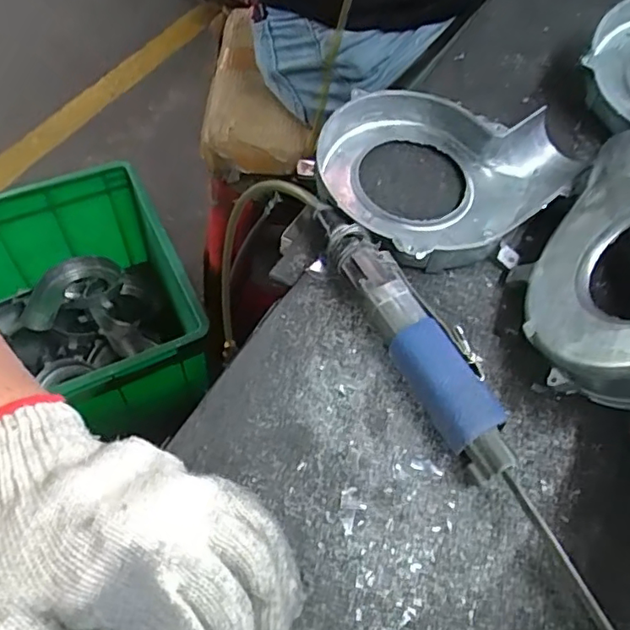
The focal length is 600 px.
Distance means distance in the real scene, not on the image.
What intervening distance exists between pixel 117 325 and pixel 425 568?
936 millimetres

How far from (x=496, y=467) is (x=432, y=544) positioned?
5.1 centimetres

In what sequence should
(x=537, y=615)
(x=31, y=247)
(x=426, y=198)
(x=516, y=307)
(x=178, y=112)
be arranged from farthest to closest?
(x=178, y=112)
(x=31, y=247)
(x=426, y=198)
(x=516, y=307)
(x=537, y=615)

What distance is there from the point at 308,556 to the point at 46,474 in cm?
13.2

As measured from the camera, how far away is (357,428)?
33.6 centimetres

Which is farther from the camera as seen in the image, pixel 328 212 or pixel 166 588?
pixel 328 212

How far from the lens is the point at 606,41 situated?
0.501 meters

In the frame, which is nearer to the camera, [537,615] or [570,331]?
[537,615]

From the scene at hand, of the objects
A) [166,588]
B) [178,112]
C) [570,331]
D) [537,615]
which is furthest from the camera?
[178,112]

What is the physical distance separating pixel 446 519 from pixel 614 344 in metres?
0.124

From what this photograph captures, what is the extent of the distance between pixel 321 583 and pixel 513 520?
0.106 meters

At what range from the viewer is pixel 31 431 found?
0.271 meters

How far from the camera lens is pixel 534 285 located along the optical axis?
1.234 ft

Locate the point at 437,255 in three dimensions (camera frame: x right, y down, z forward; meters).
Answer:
(0.080, -0.039, 0.388)

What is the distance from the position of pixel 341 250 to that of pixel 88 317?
85.3 centimetres

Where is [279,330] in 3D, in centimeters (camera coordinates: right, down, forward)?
(-2.2, 1.0, 36.5)

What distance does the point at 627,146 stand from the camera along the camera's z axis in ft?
1.279

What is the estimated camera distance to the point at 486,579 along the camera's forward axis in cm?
29.7

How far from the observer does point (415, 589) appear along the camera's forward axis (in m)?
0.293

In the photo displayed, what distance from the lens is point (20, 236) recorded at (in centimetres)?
110.0

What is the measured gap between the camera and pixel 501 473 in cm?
30.1

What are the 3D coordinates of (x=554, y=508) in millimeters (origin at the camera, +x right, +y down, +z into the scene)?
(128, 103, 317)

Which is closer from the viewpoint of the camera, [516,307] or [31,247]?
[516,307]
